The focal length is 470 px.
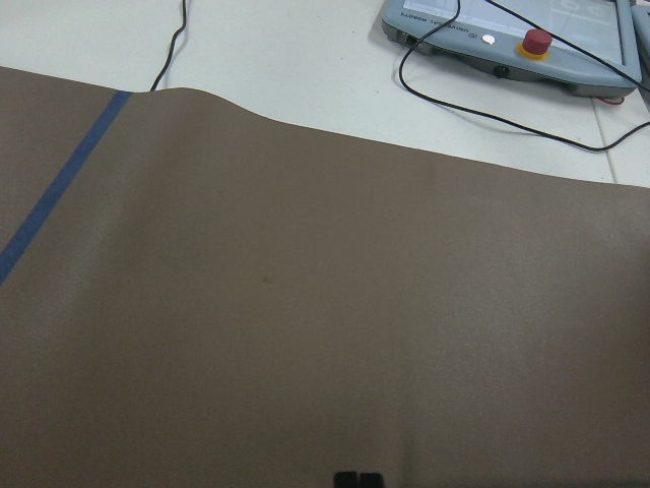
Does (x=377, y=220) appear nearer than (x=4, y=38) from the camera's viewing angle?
Yes

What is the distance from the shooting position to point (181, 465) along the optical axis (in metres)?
0.179

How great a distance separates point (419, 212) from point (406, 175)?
3.0cm

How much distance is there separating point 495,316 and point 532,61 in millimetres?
396

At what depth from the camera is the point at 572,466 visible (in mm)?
194

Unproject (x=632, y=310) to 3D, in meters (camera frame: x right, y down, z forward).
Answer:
(0.158, 0.033, 0.243)

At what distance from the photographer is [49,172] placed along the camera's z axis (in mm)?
258

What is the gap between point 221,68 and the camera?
50.5 cm

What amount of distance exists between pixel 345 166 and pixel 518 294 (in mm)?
121

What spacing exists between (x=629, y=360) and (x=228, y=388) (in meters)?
0.189

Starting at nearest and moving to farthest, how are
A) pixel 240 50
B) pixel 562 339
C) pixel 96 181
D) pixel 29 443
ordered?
pixel 29 443 → pixel 562 339 → pixel 96 181 → pixel 240 50

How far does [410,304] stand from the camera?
232 millimetres

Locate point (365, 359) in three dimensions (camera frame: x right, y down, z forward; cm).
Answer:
(1.8, 5.1, 21.3)

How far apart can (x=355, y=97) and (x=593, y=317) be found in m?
0.341

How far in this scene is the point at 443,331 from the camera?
225mm

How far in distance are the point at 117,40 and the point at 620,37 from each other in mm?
591

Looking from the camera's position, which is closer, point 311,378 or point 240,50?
point 311,378

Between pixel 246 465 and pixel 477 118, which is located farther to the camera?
pixel 477 118

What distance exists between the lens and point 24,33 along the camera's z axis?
0.506 m

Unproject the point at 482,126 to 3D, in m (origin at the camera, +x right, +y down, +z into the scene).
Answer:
(0.164, -0.125, 0.493)

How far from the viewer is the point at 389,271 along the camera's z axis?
24.3 centimetres

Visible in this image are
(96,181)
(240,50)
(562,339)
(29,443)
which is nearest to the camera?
(29,443)

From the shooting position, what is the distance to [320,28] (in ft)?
1.865
